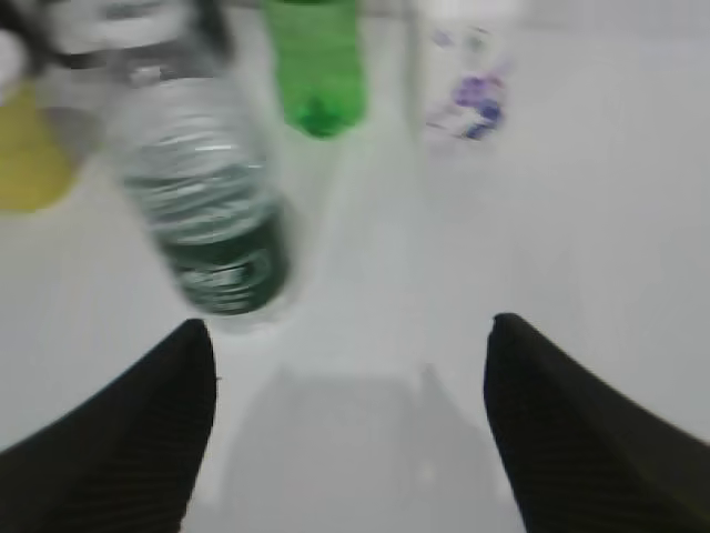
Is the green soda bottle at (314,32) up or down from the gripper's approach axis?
Up.

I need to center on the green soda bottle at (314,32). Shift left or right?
Left.

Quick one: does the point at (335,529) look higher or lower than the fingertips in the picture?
Lower.

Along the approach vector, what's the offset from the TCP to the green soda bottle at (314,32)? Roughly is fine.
22 centimeters.

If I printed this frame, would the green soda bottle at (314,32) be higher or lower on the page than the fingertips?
Higher.

